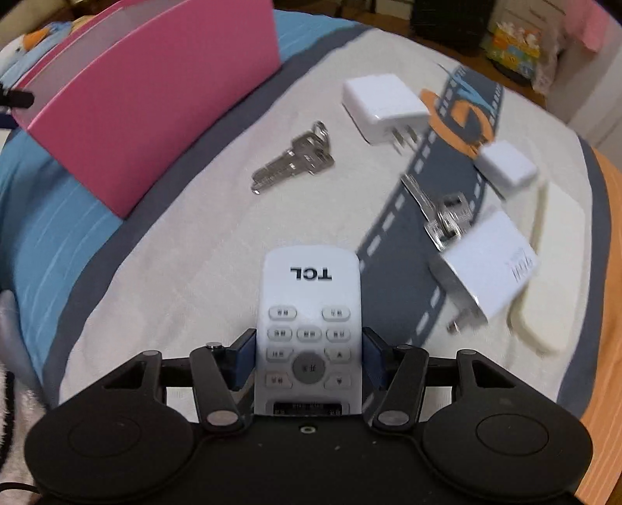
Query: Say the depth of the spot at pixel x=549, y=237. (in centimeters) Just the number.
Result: 15.8
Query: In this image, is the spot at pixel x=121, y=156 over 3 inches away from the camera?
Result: yes
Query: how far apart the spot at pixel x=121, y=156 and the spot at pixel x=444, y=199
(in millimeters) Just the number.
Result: 218
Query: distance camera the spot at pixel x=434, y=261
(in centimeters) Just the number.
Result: 16.1
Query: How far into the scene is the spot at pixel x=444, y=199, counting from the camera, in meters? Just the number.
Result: 0.183
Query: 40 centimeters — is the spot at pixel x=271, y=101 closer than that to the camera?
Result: yes
